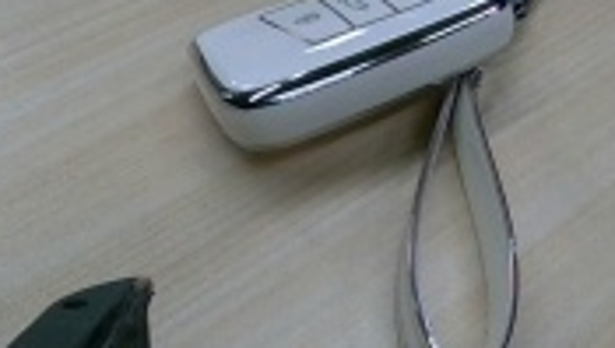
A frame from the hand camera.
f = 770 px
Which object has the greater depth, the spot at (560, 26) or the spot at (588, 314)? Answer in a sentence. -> Of the two, the spot at (560, 26) and the spot at (588, 314), the farther is the spot at (560, 26).
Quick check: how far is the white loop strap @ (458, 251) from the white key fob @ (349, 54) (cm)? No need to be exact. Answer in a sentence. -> The actual distance between the white loop strap @ (458, 251) and the white key fob @ (349, 54) is close to 5 cm.
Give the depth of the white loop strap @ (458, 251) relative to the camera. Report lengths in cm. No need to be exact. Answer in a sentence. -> From where the picture was taken, the white loop strap @ (458, 251) is about 16 cm away.
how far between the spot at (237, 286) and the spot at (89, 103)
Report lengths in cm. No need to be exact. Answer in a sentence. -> The direct distance between the spot at (237, 286) and the spot at (89, 103) works out to 6 cm.
